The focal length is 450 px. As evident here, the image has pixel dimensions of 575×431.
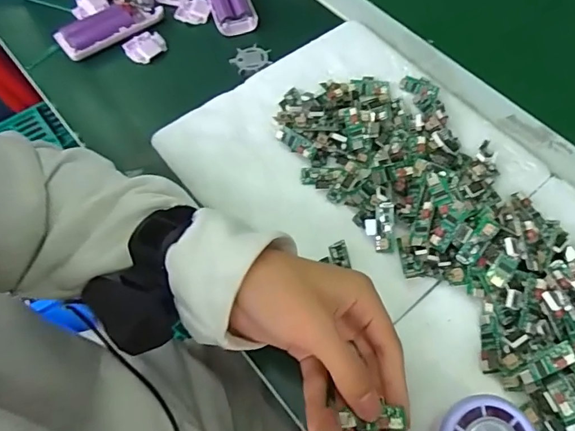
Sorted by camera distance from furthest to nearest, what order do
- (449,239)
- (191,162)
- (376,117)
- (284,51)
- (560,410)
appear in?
(284,51) → (191,162) → (376,117) → (449,239) → (560,410)

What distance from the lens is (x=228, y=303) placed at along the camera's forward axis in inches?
10.96

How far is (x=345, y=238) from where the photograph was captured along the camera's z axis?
1.191ft

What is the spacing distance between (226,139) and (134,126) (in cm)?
9.3

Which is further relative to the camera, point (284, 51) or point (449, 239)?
point (284, 51)

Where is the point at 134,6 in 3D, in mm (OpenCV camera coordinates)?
(-163, -229, 520)

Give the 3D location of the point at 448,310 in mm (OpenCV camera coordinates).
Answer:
(120, 71, 325)

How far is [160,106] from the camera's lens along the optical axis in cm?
46.3

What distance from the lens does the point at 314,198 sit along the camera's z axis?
38.5 centimetres

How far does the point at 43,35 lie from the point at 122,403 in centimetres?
43.7

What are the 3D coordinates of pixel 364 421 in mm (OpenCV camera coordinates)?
(46, 120, 268)

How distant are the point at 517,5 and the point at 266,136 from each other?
2.996 ft

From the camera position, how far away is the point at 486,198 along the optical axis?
1.097ft

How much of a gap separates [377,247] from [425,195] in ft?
0.184

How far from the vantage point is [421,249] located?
0.326 m

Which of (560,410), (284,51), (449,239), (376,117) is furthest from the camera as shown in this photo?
(284,51)

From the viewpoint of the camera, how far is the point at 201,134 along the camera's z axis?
0.435 meters

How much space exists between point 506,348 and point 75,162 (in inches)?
13.30

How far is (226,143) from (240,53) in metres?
0.123

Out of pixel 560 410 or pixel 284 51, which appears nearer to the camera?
pixel 560 410

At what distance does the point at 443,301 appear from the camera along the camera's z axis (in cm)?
33.0

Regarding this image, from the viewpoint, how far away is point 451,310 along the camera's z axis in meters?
0.325

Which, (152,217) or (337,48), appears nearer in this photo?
(152,217)
